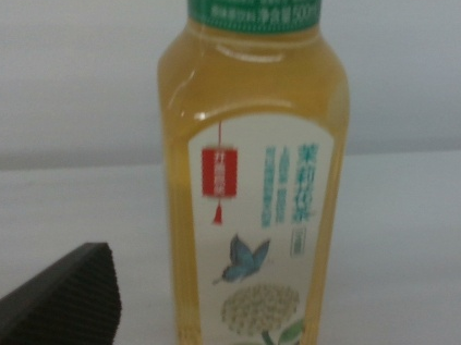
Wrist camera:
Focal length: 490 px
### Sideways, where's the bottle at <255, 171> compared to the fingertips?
1.4 centimetres to the left

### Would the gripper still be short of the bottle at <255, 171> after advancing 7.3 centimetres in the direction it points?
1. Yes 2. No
2

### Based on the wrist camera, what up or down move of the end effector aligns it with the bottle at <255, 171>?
1.1 centimetres up

